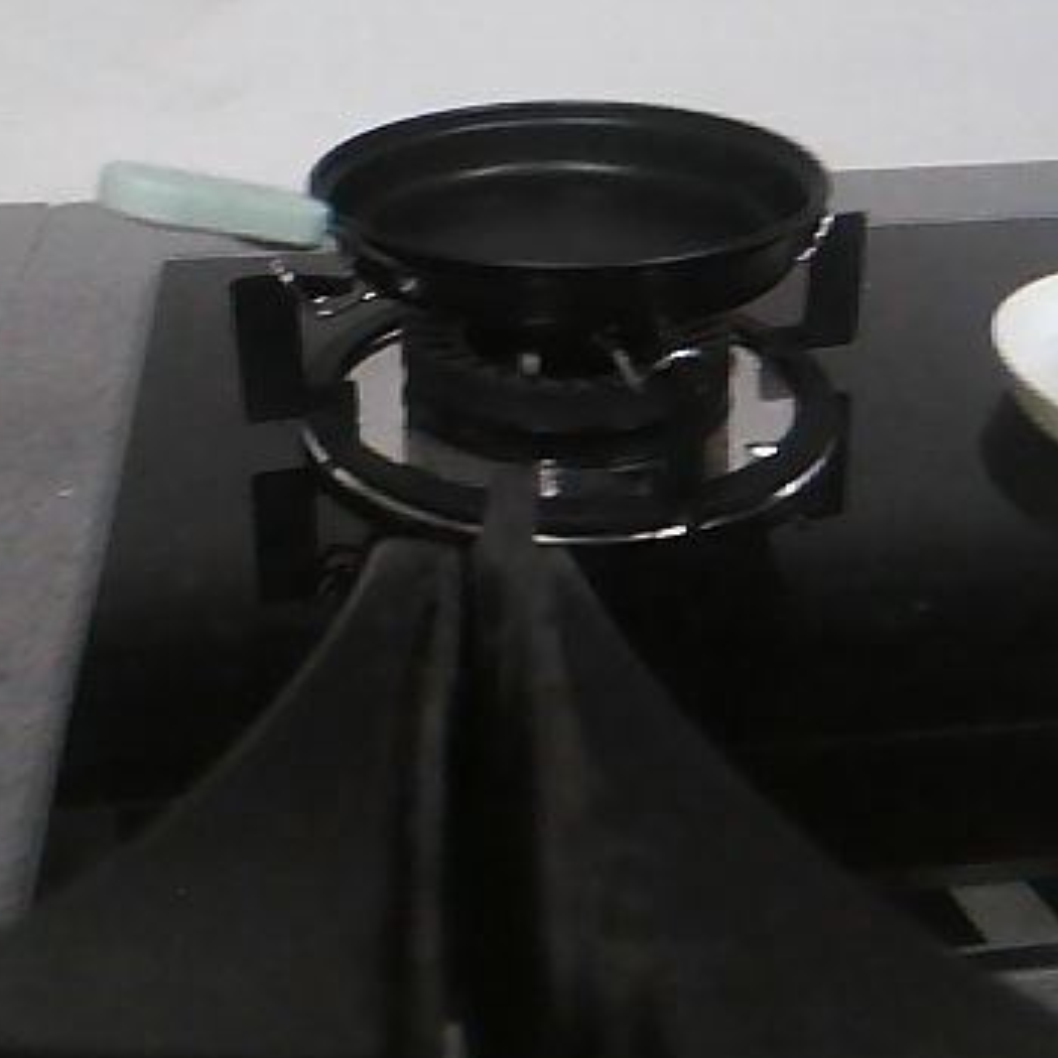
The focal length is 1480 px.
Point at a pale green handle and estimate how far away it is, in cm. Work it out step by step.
Location: (152, 194)
Edges: (101, 185), (328, 223)
Span in the image = √((328 − 101)² + (223 − 185)²) = 230 px
Actual span ≈ 6.3 cm
Depth = focal length × actual span / span in the image = 1480 × 6.3 / 230 = 40.5 cm
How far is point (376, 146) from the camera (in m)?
0.51
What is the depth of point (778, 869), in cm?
7.3
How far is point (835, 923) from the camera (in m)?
0.07
